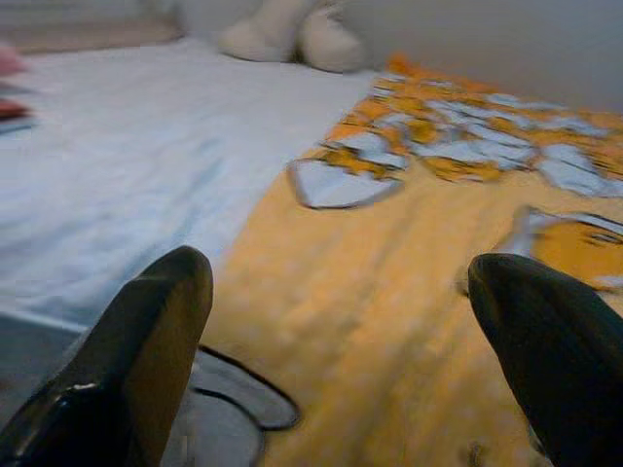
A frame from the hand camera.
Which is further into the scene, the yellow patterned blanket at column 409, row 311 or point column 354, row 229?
point column 354, row 229
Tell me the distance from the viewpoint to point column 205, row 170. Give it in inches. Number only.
19.4
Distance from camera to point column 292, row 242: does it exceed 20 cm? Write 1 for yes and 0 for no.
1
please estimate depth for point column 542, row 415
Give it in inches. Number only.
2.9
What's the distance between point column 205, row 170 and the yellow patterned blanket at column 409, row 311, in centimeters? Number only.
31.1
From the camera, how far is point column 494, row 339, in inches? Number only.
3.6
